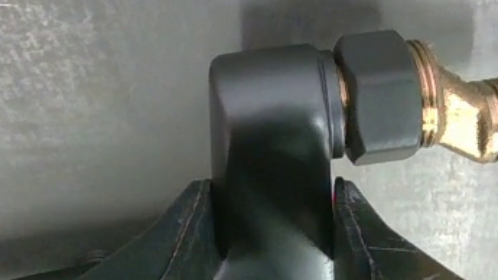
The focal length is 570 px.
- Looking at the image, does the brass threaded elbow near x=492, y=116 sit to the right of the end effector?
A: Yes
B: No
- A
- Estimate the camera's range to the brass threaded elbow near x=492, y=116.
A: 22 centimetres
B: 7 centimetres
C: 13 centimetres
- C
